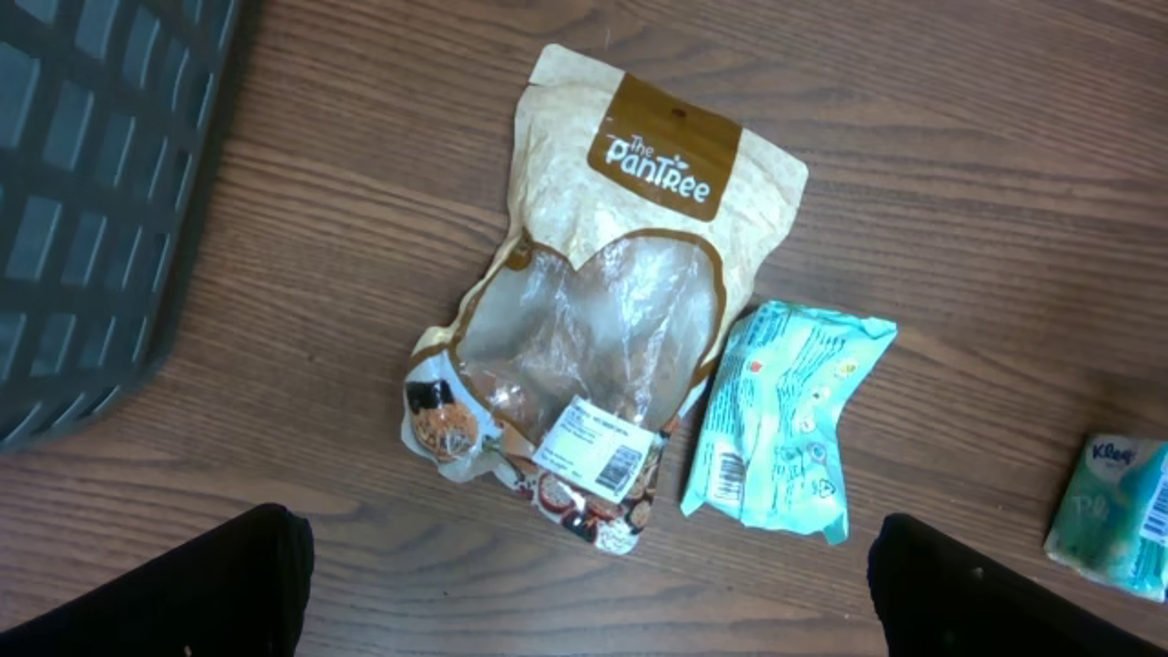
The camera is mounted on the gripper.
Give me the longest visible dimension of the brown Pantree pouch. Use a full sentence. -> Based on the photo, the length of the brown Pantree pouch is estimated at 21.0 cm.
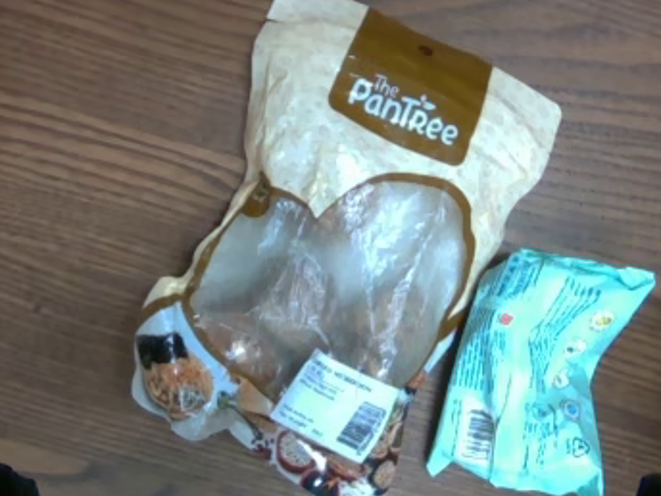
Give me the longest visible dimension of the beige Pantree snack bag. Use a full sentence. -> Based on the photo, the length of the beige Pantree snack bag is estimated at 21.1 cm.
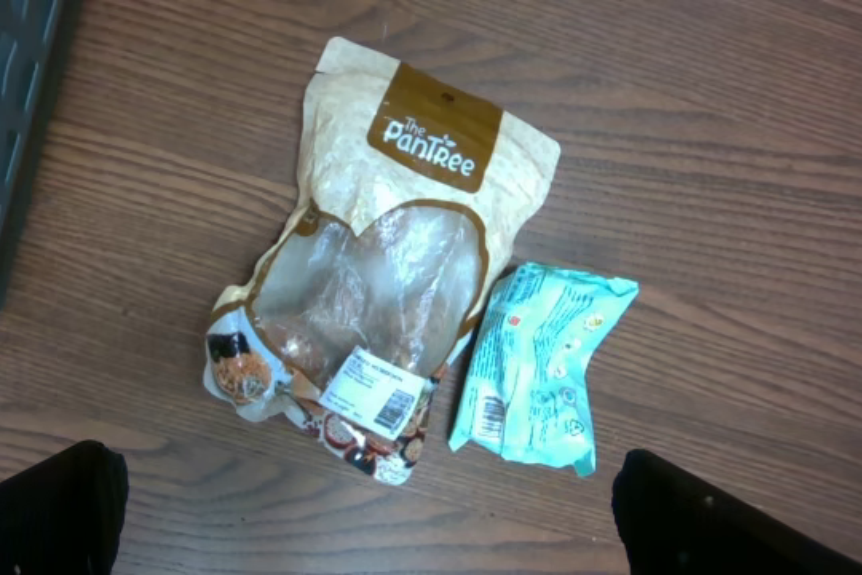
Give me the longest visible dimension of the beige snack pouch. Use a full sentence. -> Based on the photo, the length of the beige snack pouch is estimated at 21.2 cm.
